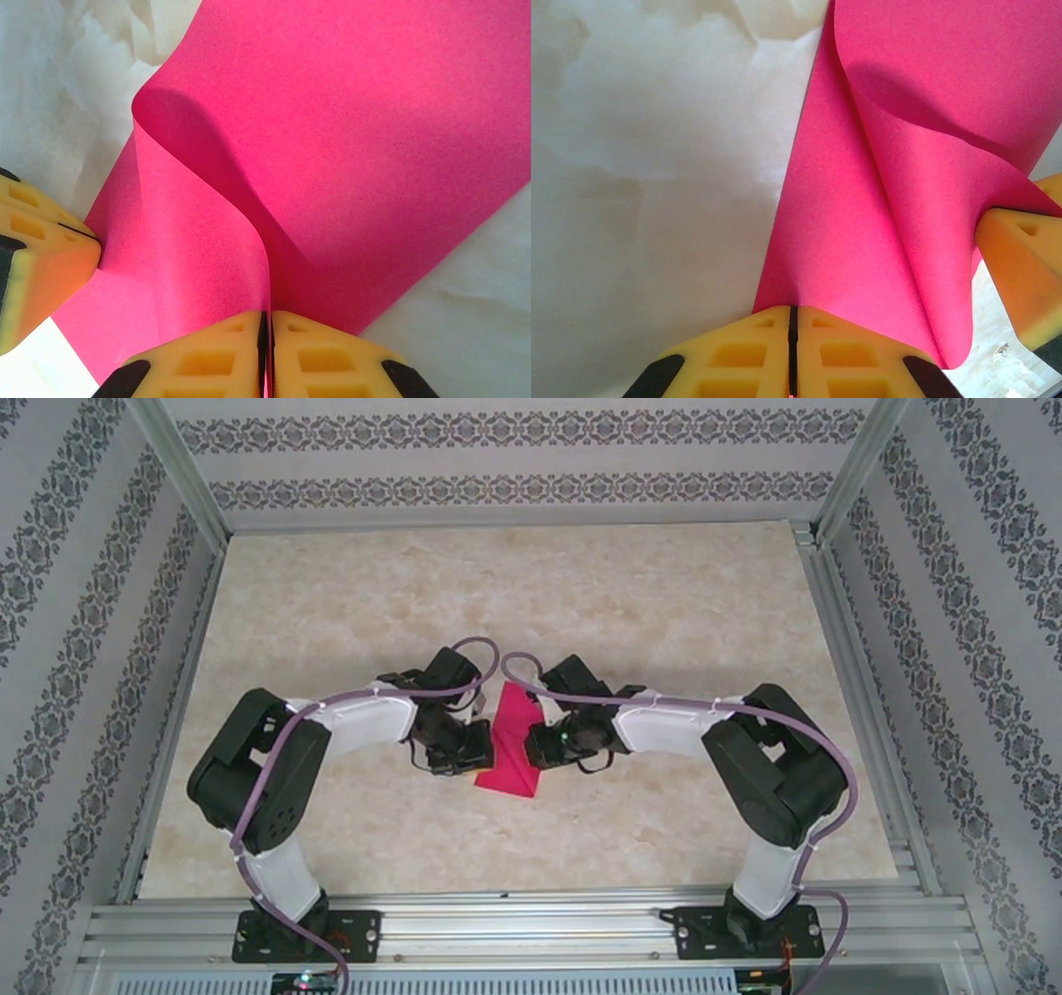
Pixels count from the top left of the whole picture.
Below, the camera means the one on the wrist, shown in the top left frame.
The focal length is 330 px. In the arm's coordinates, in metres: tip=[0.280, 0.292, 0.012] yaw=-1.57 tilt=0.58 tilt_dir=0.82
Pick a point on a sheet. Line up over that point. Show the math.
Sheet: at (358, 149)
Going straight down, the gripper lands at: (270, 322)
Offset right in the image ≈ 0.024 m
Offset up in the image ≈ 0.049 m
Image right, in the arm's axes = (cos(yaw), sin(yaw)) = (cos(-1.57), sin(-1.57)) = (0.001, -1.000)
Image up, in the arm's axes = (-sin(yaw), cos(yaw)) = (1.000, 0.001)
Move = offset right × image right + offset up × image up = 0.024 × (0.001, -1.000) + 0.049 × (1.000, 0.001) = (0.049, -0.024) m
New position = tip + move = (0.280, 0.292) + (0.049, -0.024) = (0.329, 0.268) m
Length of the move = √(0.049² + (-0.024)²) = 0.055 m
Lined up already (within 0.02 m)? 0.055 ≥ 0.02, so no
